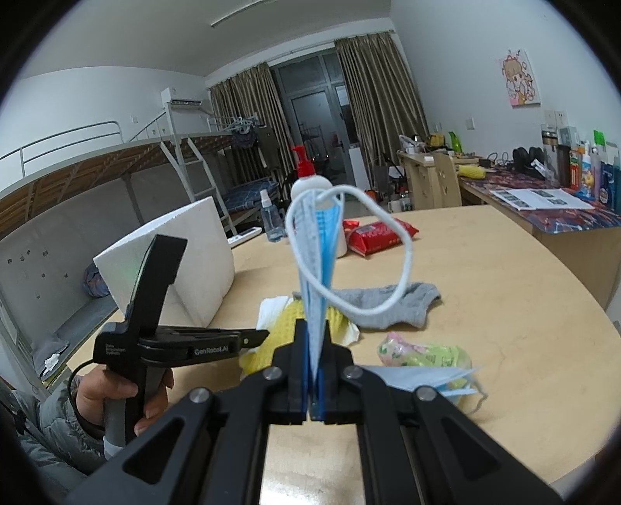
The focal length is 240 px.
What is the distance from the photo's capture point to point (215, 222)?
0.387m

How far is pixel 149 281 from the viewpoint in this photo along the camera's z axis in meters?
0.148

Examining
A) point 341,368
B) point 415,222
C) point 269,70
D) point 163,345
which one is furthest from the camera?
point 269,70

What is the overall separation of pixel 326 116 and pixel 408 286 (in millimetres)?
3847

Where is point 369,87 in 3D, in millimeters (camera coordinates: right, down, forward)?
(870, -2633, 2735)

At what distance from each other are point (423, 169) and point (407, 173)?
1.047 meters

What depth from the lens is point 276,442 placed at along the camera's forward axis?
149 millimetres

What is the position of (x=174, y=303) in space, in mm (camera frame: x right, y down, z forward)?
(-182, 51, 277)

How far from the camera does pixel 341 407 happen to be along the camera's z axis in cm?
6.8

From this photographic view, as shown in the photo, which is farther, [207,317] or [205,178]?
[205,178]

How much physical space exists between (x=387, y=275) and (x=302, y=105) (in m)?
3.937

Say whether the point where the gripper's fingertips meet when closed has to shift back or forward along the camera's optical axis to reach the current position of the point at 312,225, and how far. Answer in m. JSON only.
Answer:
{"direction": "back", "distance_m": 0.051}

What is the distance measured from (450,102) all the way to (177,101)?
3530 mm

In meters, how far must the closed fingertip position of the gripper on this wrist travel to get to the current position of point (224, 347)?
0.092

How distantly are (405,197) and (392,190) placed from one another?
0.438 meters

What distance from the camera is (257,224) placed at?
331.7 centimetres

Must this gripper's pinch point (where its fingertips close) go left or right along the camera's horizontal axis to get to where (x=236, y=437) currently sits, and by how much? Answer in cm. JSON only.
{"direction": "left", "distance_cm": 2.0}

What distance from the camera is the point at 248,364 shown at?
0.686ft

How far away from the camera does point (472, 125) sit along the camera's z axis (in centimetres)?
137.9

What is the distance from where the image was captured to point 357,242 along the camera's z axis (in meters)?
0.394

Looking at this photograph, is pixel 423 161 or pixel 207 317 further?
pixel 423 161

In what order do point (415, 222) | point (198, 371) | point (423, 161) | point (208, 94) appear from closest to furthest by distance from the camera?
point (198, 371), point (415, 222), point (423, 161), point (208, 94)

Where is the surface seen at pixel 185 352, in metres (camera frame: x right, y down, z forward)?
(-0.091, 0.063, 0.148)

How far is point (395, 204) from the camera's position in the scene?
259.6cm

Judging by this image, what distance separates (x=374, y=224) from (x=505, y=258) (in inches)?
9.40

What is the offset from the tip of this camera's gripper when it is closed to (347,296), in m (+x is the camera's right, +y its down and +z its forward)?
(0.044, 0.003, 0.164)

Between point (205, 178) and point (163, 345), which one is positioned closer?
point (163, 345)
